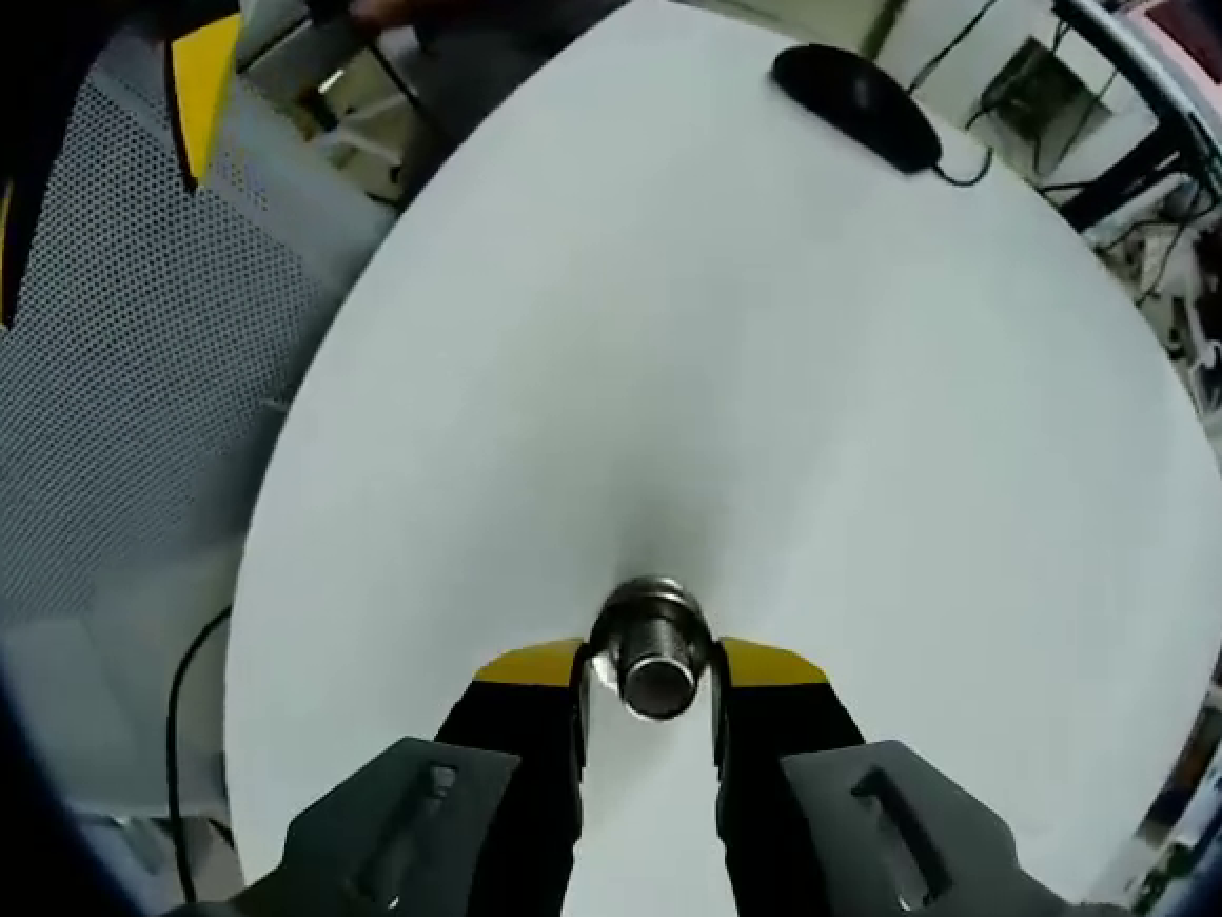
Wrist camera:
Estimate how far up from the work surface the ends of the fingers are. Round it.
3 cm

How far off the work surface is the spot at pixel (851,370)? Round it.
0 cm

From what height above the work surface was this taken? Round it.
17 cm

